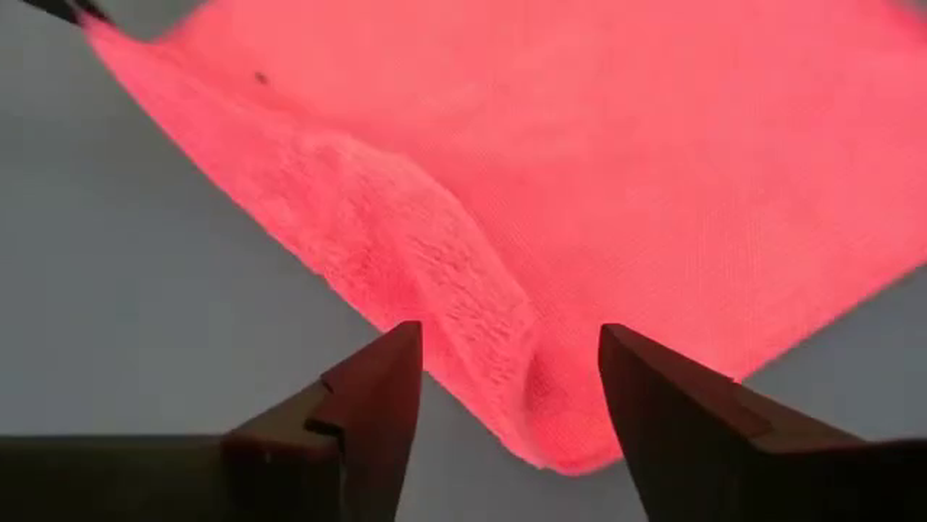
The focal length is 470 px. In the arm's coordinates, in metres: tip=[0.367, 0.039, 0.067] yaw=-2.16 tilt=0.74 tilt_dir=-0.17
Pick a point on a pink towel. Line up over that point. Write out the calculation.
Pink towel: pixel (609, 189)
Spot straight below the gripper: (559, 366)
Offset right in the picture ≈ 0.023 m
Offset up in the picture ≈ 0.067 m
Picture right, in the arm's axes = (cos(yaw), sin(yaw)) = (cos(-2.16), sin(-2.16)) = (-0.556, -0.831)
Picture up, in the arm's axes = (-sin(yaw), cos(yaw)) = (0.831, -0.556)
Move = offset right * picture right + offset up * picture up = 0.023 * (-0.556, -0.831) + 0.067 * (0.831, -0.556) = (0.043, -0.056) m
Goal = tip + move = (0.367, 0.039) + (0.043, -0.056) = (0.410, -0.017) m
Length of the move = sqrt(0.043^2 + (-0.056)^2) = 0.071 m
Lined up already (within 0.02 m)? 0.071 >= 0.02, so no
